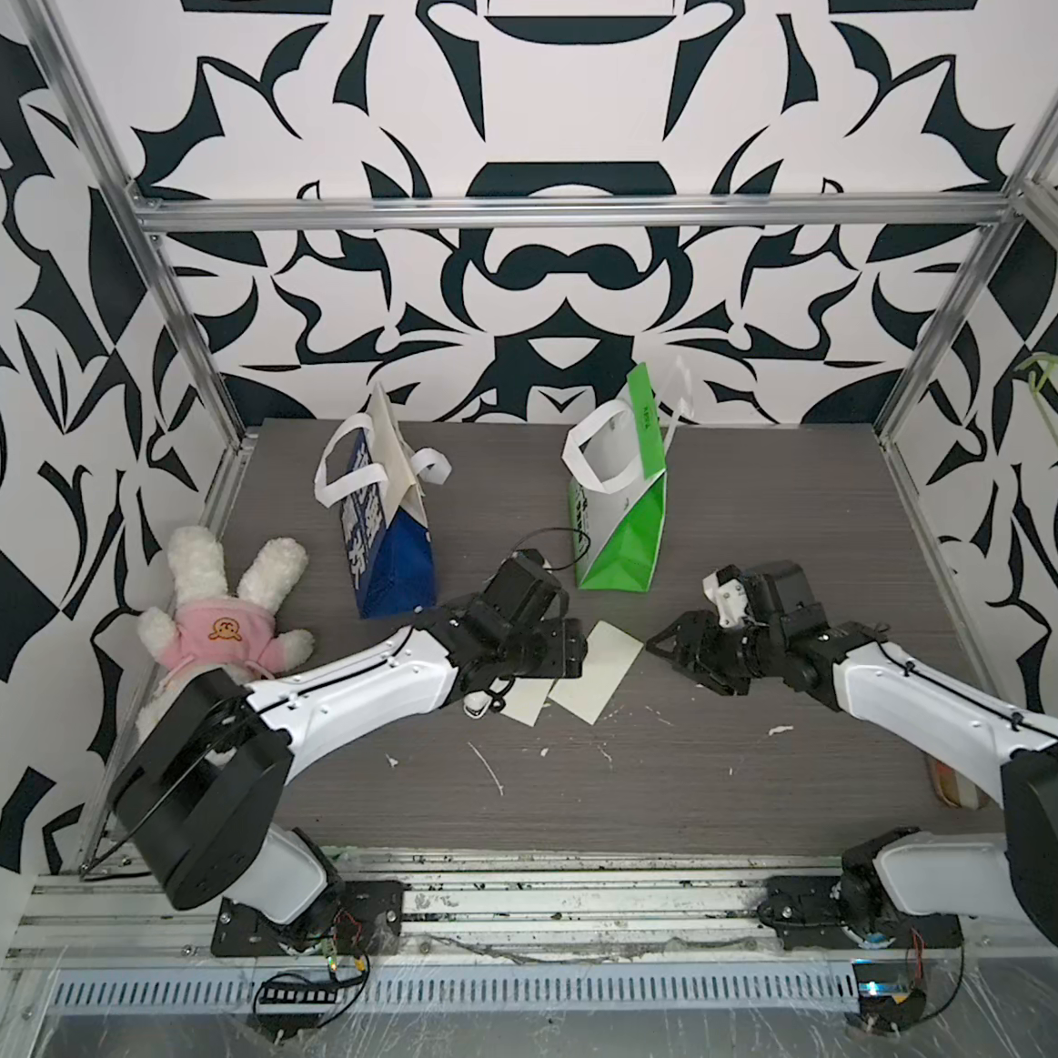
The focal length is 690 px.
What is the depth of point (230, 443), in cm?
126.0
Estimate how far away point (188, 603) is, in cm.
90.8
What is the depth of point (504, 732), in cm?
89.5
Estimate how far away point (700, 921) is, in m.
0.760
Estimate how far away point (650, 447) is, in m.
0.846
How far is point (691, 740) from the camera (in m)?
0.881
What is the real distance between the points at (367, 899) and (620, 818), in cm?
30.2
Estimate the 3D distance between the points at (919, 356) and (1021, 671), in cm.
51.0
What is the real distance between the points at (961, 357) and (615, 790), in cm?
84.6
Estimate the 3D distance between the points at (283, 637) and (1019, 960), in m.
0.932
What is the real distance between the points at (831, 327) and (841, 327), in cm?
1.6
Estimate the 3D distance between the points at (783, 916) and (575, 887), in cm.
22.7
